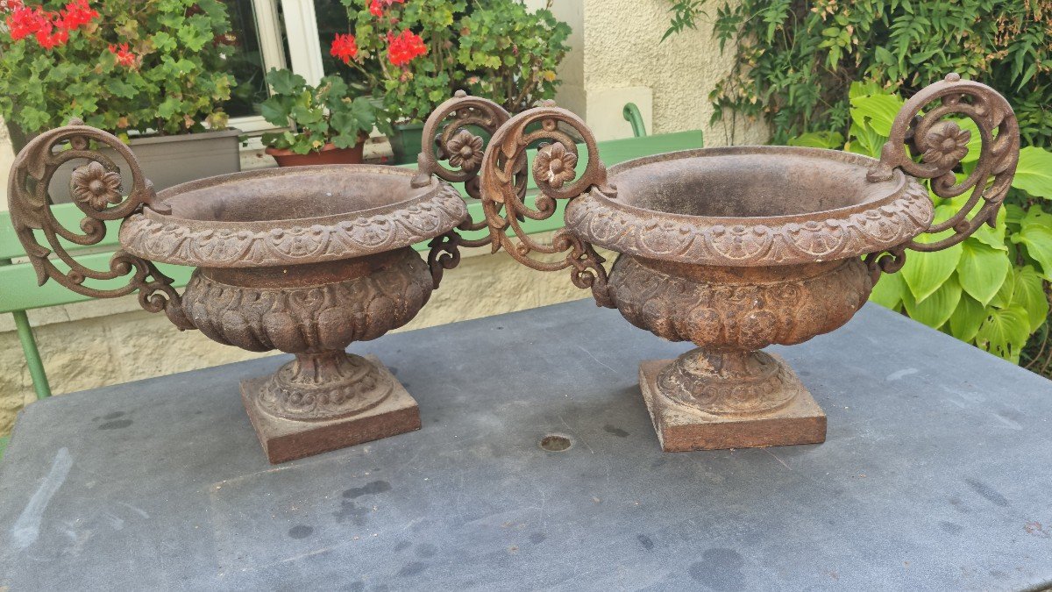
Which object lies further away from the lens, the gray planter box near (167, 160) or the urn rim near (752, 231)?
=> gray planter box
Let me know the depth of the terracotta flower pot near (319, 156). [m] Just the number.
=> 1.90
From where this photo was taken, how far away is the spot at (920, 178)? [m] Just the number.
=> 1.24
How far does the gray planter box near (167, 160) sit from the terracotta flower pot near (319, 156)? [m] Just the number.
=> 0.26
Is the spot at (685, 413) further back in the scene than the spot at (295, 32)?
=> No.
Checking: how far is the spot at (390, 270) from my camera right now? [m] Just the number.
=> 1.28
